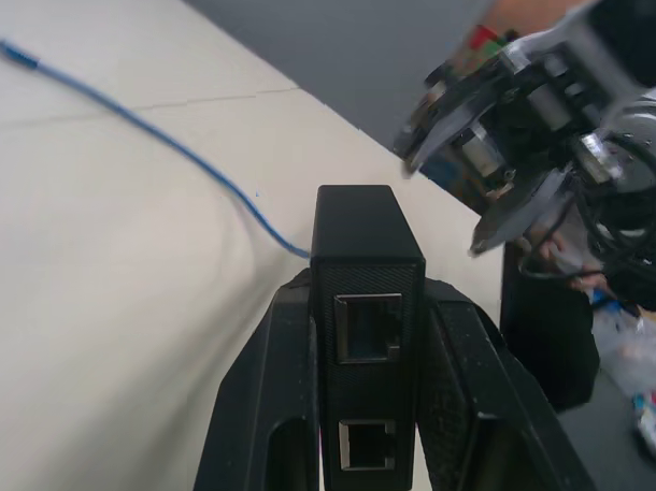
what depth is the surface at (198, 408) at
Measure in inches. 7.6
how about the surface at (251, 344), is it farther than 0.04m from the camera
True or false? True.
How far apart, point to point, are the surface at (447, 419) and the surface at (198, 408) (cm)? 15.9
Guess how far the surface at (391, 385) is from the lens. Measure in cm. 7.7
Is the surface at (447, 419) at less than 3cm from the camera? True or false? False.
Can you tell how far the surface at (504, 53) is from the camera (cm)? 18.0
